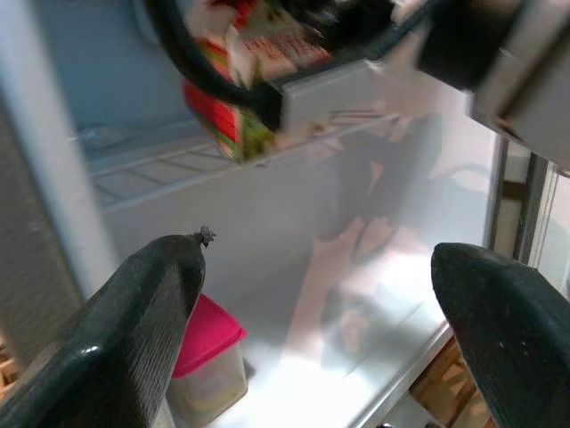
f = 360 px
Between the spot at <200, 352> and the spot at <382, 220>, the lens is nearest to the spot at <200, 352>.
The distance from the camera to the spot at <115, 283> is 6.9 cm.
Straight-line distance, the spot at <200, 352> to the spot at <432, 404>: 22.1 cm.
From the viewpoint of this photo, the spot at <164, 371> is 7.5 cm away.
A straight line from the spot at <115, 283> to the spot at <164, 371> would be 2.2 cm long.
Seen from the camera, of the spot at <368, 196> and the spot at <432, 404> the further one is the spot at <368, 196>.
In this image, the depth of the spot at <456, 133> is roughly 37.6 cm.
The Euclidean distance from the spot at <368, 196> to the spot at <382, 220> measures 3.7 cm.
